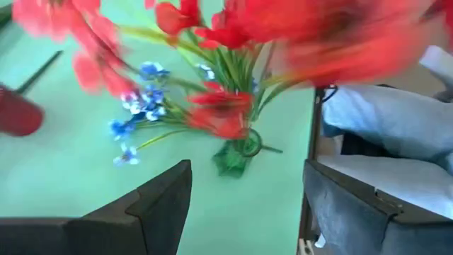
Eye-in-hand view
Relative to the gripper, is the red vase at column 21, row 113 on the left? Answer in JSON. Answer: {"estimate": true}
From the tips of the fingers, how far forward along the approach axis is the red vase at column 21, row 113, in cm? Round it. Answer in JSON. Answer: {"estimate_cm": 21}
